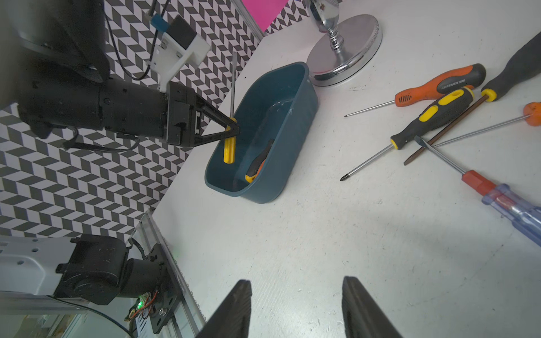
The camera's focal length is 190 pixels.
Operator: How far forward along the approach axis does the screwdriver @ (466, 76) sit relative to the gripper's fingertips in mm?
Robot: 153 mm.
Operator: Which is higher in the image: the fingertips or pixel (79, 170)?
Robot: Pixel (79, 170).
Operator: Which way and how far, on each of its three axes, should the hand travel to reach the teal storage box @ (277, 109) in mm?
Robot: 17 mm left, 26 mm up, 359 mm forward.
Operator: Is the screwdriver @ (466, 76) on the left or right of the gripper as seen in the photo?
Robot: Right.
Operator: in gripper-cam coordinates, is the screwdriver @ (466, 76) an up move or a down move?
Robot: Up.
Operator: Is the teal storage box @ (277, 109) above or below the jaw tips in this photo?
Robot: Above.
